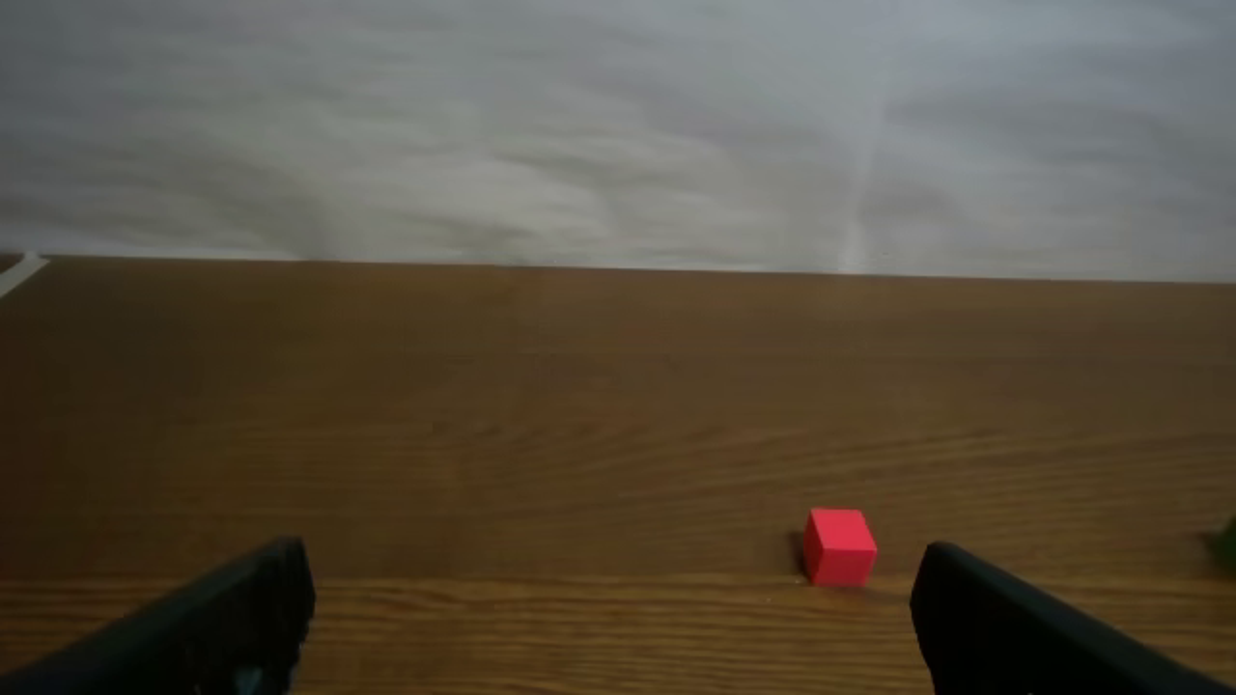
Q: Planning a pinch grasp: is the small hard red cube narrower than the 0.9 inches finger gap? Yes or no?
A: no
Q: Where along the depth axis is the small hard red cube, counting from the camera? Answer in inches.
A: 11.7 inches
